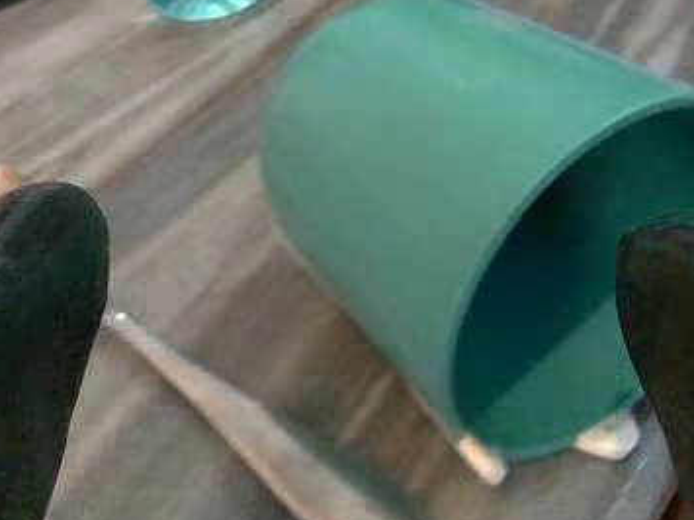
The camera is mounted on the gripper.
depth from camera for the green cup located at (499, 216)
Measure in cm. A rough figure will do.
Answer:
About 13cm
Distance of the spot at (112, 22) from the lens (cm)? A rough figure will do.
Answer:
About 39cm
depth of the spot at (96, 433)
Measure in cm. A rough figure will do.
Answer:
About 20cm
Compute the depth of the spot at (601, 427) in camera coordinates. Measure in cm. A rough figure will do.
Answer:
About 18cm
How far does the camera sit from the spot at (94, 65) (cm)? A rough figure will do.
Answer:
About 36cm
